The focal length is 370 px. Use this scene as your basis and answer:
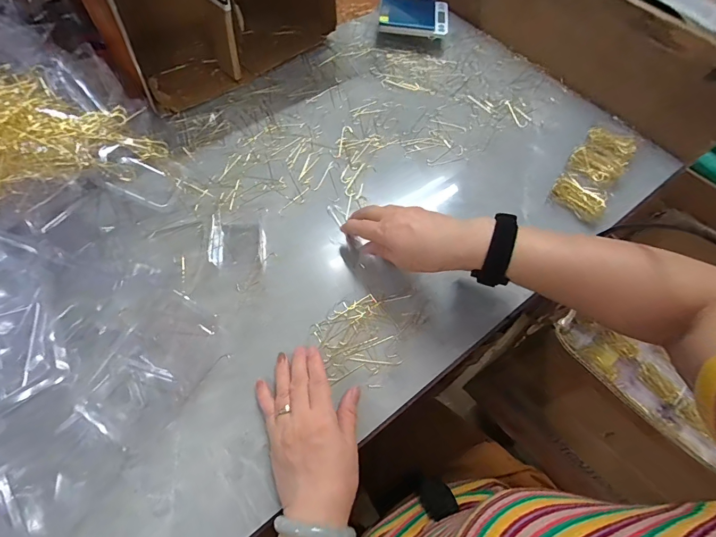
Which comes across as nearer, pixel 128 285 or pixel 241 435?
pixel 241 435

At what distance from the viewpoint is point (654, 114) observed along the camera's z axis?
633mm

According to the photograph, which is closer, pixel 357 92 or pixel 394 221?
pixel 394 221

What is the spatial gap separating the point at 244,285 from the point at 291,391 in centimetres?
14.8

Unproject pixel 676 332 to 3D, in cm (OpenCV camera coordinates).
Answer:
(25.8, 5.1, 30.2)

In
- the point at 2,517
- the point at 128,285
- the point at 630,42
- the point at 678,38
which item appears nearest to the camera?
the point at 2,517

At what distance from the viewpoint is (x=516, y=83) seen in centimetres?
67.6

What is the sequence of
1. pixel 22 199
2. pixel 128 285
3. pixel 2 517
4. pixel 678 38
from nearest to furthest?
pixel 2 517
pixel 22 199
pixel 128 285
pixel 678 38

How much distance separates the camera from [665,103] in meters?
0.598

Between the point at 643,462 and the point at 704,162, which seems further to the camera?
the point at 704,162

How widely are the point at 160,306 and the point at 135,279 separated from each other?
4.9 centimetres

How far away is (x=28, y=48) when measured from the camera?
546 mm

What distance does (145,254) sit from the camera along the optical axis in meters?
0.460

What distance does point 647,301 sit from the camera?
1.002 feet

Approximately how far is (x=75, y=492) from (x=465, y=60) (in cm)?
84.7

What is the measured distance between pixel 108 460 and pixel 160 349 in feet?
0.360

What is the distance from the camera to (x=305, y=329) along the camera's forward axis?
0.423 metres

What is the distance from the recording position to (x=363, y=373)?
40.0cm

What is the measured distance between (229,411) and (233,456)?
43 millimetres

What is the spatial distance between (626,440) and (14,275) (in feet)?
2.580

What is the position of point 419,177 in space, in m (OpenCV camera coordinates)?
(0.090, -0.134, 0.549)

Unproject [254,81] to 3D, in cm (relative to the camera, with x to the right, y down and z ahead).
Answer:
(-17.5, -31.6, 63.3)

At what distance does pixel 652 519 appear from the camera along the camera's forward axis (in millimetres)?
225
